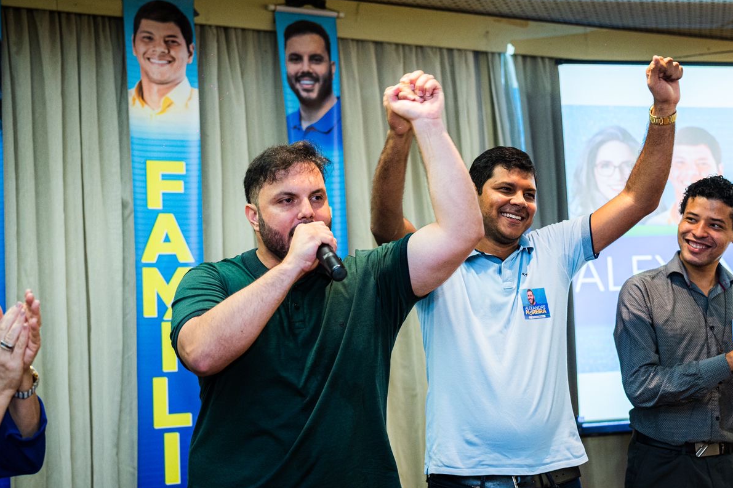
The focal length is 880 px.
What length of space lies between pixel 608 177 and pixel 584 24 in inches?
30.4

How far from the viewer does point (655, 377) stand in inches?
110

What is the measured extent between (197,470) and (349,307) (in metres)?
0.45

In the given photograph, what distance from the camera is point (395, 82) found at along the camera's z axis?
3.83 meters

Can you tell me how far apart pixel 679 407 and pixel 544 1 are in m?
1.82

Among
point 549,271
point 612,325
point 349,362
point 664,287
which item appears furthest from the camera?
point 612,325

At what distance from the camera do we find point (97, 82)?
10.8 ft

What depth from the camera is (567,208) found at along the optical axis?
375 cm

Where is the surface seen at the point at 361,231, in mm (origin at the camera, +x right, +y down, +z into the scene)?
(-19, -54, 3623)

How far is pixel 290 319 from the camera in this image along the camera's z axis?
186cm

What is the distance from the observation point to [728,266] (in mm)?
3771

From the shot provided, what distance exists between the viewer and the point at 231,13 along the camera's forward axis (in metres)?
3.47

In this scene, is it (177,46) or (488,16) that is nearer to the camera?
(177,46)

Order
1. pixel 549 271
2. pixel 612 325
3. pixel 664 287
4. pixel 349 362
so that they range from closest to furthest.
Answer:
pixel 349 362
pixel 549 271
pixel 664 287
pixel 612 325

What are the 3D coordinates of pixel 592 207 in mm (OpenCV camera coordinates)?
(981, -160, 3763)

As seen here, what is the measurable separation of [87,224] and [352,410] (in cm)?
173

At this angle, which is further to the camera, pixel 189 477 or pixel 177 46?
pixel 177 46

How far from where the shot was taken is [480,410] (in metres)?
2.28

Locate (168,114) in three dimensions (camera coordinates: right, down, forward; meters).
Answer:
(-0.73, -0.48, 3.27)

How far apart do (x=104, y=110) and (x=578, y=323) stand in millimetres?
2090

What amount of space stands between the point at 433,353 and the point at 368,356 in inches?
22.2

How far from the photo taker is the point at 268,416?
70.1 inches

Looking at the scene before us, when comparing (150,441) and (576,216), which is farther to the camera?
(576,216)
